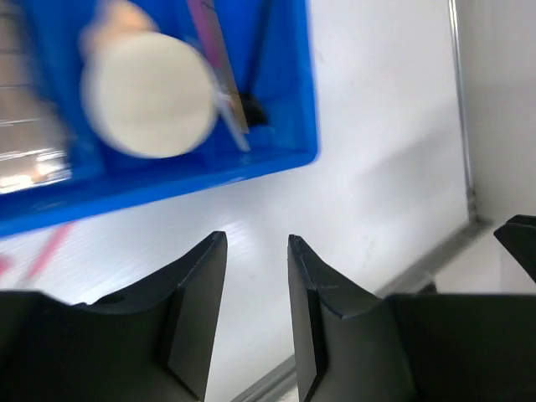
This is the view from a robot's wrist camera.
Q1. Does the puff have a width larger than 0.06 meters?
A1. Yes

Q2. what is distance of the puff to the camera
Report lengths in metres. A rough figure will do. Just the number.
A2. 0.23

